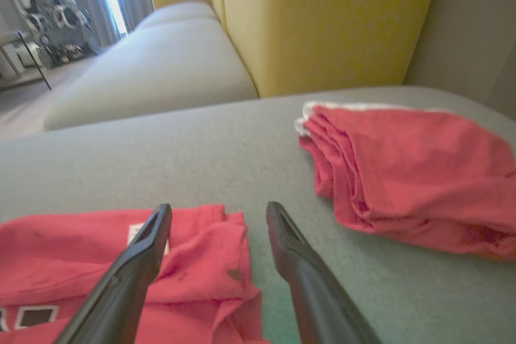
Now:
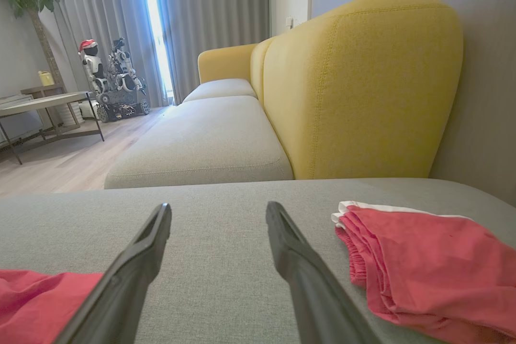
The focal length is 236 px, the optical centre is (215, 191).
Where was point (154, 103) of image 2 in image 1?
[105, 40]
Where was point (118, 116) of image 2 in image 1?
[64, 60]
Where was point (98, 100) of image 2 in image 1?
[37, 42]
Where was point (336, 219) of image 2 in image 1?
[300, 126]
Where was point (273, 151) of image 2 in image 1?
[235, 74]
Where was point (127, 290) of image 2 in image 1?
on the gripper
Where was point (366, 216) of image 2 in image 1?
[334, 115]
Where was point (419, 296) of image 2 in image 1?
[397, 197]
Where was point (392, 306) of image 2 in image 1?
[365, 212]
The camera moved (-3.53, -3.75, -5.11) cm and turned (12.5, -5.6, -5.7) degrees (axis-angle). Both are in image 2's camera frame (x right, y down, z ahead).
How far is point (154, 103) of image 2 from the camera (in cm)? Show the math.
Match in image 1: (105, 40)
Lens distortion: small
With the camera's turn undone = (105, 40) rotated by (-12.5, 5.6, 5.7) degrees = (153, 101)
Shift in y = 101 - 103 = -2 px, too small to triangulate
Depth ~ 375.5 cm
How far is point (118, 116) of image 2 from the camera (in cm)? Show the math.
Match in image 1: (64, 60)
Lens distortion: small
With the camera's turn undone = (64, 60) rotated by (-12.5, 5.6, 5.7) degrees = (116, 115)
Shift in x = 116 - 118 = -2 px, too small to triangulate
Depth ~ 325.5 cm
